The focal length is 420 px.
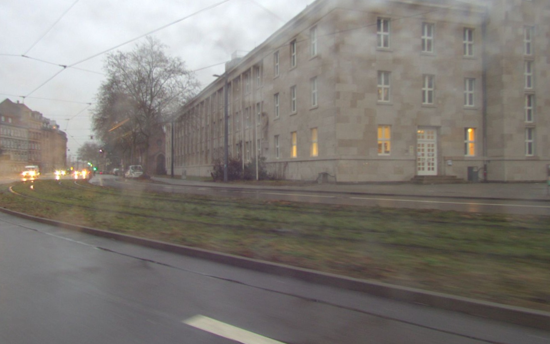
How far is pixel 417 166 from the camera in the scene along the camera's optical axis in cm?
2957

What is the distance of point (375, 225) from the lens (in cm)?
1035

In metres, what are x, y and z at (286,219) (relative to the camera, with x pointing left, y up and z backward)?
(-0.29, -1.25, -11.37)

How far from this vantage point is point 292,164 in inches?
1298

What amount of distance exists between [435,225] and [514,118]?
2462cm

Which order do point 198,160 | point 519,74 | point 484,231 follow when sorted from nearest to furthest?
1. point 484,231
2. point 519,74
3. point 198,160

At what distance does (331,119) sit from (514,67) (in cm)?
1390

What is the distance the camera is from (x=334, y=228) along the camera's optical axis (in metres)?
10.1

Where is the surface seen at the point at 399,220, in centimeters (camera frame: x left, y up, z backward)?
(-310, -117, -1101)

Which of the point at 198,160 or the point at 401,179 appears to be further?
the point at 198,160

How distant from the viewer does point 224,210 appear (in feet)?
44.5

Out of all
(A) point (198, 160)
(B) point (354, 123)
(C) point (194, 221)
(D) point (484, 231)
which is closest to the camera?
(D) point (484, 231)

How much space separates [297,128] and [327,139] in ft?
15.0

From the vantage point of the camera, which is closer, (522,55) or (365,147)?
(365,147)

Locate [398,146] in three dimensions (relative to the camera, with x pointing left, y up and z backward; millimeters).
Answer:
(-8150, 1646, -28987)

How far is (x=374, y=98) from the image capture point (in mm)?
28259

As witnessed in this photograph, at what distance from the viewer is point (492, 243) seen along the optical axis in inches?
312

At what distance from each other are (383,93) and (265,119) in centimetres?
1189

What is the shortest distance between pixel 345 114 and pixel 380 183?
4.98m

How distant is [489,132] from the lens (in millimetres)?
31688

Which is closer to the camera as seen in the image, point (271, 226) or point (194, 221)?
point (271, 226)

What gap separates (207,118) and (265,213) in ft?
157

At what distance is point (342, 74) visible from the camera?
2735 centimetres
